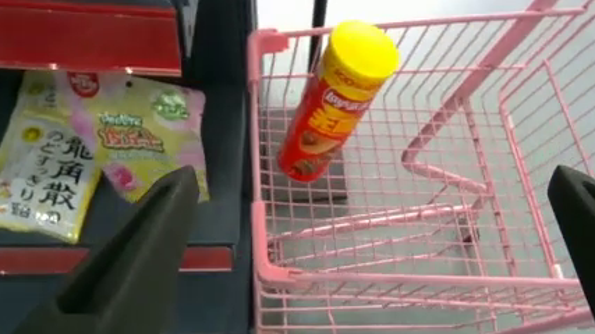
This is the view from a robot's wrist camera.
Say the depth of the spot at 66,162.
a: 123.1in
b: 56.6in
c: 26.0in
d: 267.6in
c
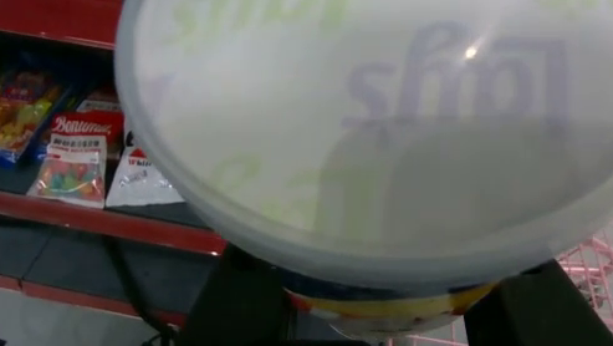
Say the depth of the spot at 62,179.
a: 27.8in
b: 52.4in
a
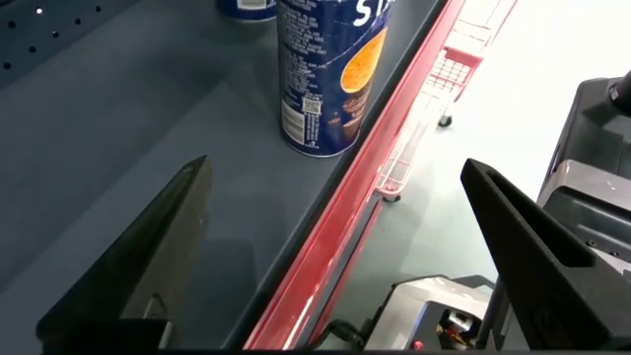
Say the depth of the spot at 499,52.
a: 46.5in
b: 29.7in
c: 72.8in
c
